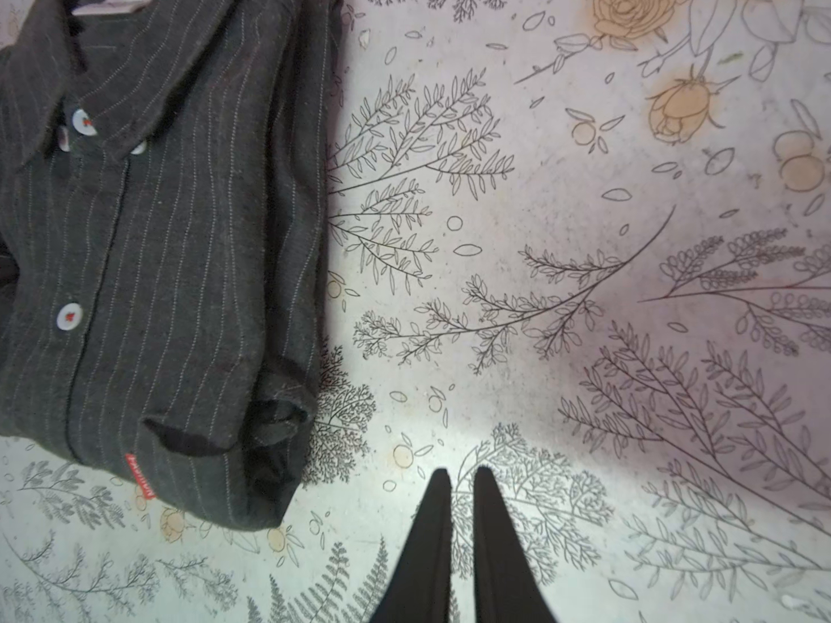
(1) Robot self-check: advance 5 cm in gripper direction; still short of the shirt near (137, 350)? True or false?
Solution: True
(2) Would lining up on the shirt mean heading right? True or false?
Solution: False
(3) The gripper needs to line up with the small red tag near (130, 456); what side-to-side move does that take? (Unit: centimeters) A rough figure will do.
Solution: Left: 14 cm
(4) how much further forward from fingertips to the small red tag near (130, 456)
(Unit: centimeters) A rough figure will do.
Solution: 5 cm
